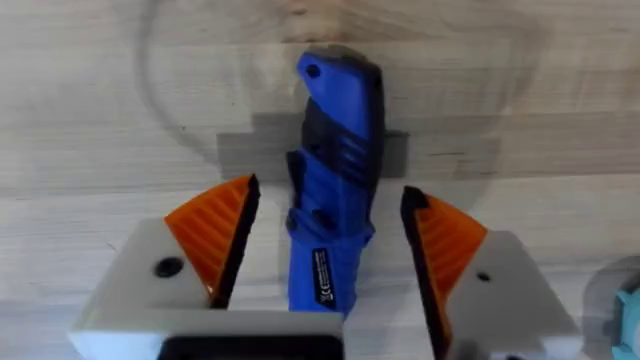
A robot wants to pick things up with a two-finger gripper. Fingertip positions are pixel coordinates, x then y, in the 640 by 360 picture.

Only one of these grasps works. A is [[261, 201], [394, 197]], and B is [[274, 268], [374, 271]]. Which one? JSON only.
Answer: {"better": "A", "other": "off_balance"}

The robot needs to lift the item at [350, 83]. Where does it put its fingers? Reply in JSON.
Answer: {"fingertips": [[273, 180], [386, 183]]}

